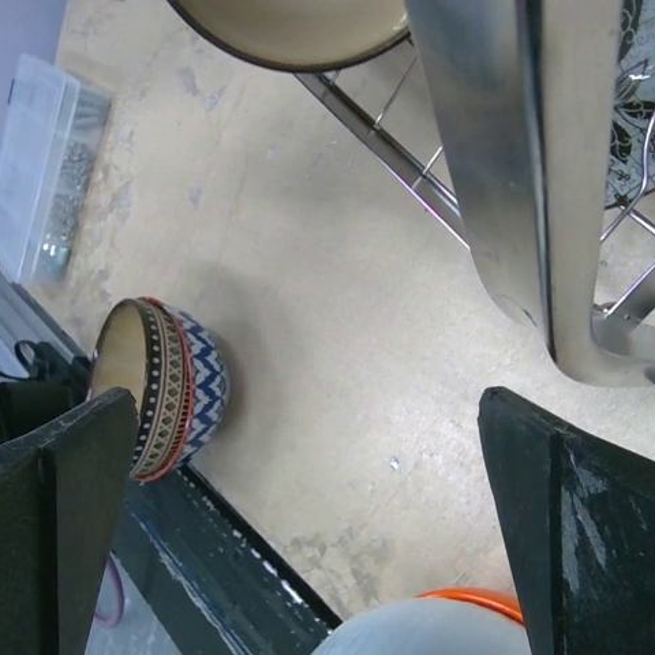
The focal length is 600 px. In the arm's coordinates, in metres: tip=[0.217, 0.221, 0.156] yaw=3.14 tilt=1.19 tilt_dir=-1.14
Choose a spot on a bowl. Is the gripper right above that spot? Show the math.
Bowl: pixel (139, 354)
Spot straight below the gripper: (556, 399)
Error right in the image ≈ -0.212 m
Error up in the image ≈ 0.027 m
Image right, in the arm's axes = (cos(yaw), sin(yaw)) = (cos(3.14), sin(3.14)) = (-1.000, 0.002)
Image up, in the arm's axes = (-sin(yaw), cos(yaw)) = (-0.002, -1.000)
Move = error right * image right + error up * image up = -0.212 * (-1.000, 0.002) + 0.027 * (-0.002, -1.000) = (0.212, -0.027) m
New position = tip + move = (0.217, 0.221) + (0.212, -0.027) = (0.429, 0.194) m
Length of the move = sqrt(0.212^2 + (-0.027)^2) = 0.214 m
Lined up (within 0.02 m)? 0.214 >= 0.02, so no
